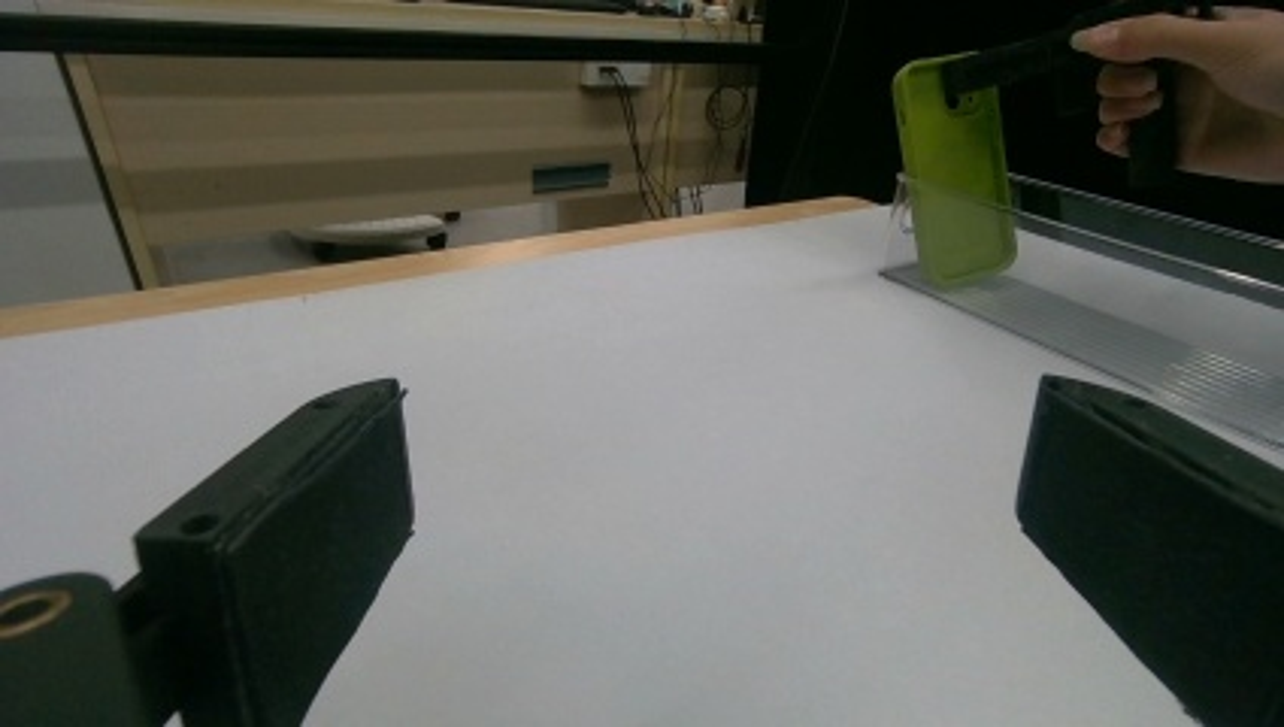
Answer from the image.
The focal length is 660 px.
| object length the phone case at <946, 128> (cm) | 15.5 |
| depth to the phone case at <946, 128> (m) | 0.459 |
